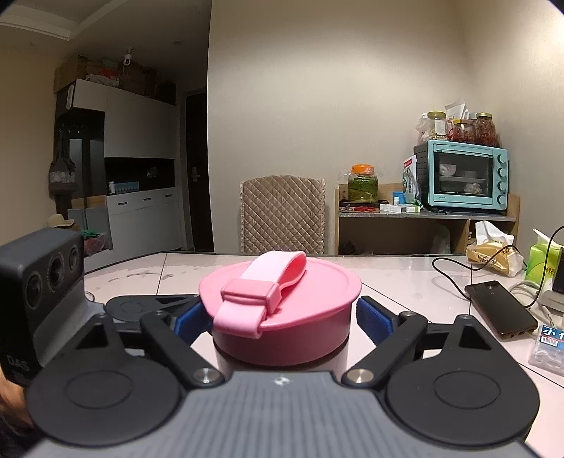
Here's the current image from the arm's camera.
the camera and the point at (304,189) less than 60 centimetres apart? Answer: Nope
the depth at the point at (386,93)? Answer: 115.6 centimetres
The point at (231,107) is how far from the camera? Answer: 135.6 centimetres
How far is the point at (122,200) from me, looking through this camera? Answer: 212.4 centimetres
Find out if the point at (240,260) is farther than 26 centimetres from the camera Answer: Yep
